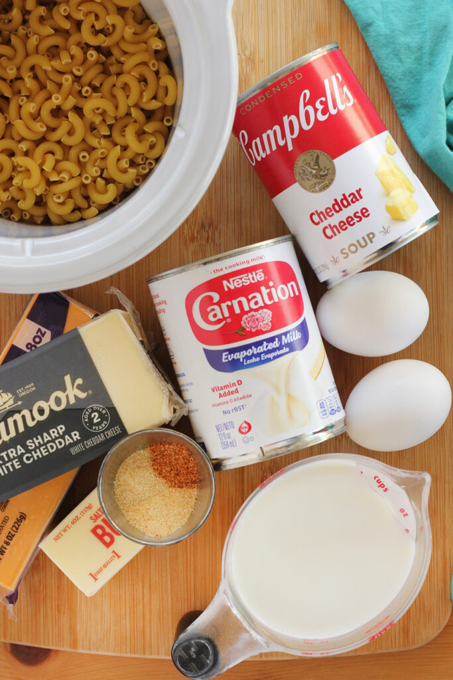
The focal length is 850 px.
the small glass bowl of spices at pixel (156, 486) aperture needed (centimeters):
5.9
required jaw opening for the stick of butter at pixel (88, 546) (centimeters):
4.0
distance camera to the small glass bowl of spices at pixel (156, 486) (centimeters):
43.2
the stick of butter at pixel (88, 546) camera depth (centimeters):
43.6
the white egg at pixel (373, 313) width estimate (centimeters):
4.2
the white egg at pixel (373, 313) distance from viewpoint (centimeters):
41.2
